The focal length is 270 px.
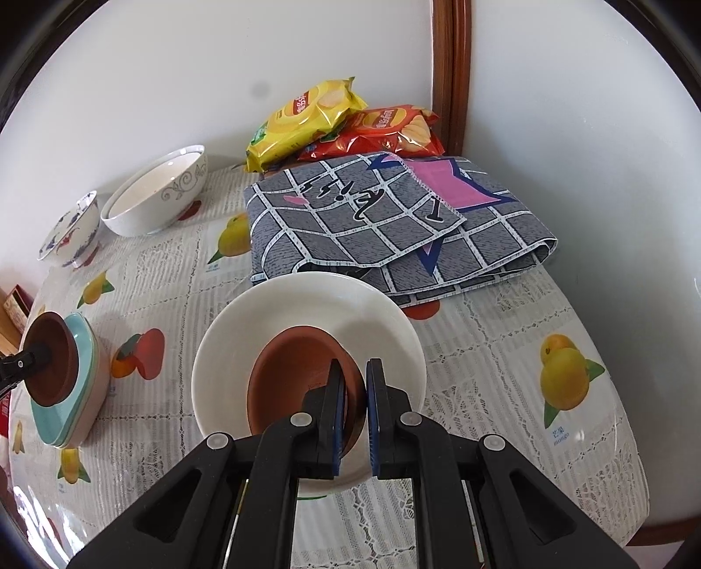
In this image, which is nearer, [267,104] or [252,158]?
[252,158]

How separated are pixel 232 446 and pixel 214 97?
506 millimetres

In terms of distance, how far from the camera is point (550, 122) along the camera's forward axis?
23.9cm

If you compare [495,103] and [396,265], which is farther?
[495,103]

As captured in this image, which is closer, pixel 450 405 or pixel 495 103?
pixel 450 405

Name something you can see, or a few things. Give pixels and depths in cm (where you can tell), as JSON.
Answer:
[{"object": "stacked blue plates", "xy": [83, 380]}, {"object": "folded grey checked cloth", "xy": [394, 223], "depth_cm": 23.0}, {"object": "white bowl", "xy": [306, 306], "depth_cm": 16.2}]

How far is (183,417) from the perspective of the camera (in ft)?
0.535

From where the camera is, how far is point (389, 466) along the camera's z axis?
62mm

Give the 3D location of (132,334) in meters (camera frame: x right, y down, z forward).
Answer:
(-0.232, 0.037, 0.208)

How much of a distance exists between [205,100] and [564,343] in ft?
1.943

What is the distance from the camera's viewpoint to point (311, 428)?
2.80 inches

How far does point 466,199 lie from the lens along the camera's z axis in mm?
237

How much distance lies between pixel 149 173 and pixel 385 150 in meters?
0.405

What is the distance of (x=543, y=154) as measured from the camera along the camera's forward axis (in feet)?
0.922

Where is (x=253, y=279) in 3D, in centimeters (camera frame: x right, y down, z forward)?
(-8.5, -1.6, 21.3)

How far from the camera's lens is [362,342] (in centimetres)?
15.5

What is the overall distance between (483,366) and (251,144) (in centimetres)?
38.4

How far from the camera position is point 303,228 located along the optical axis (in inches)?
7.84
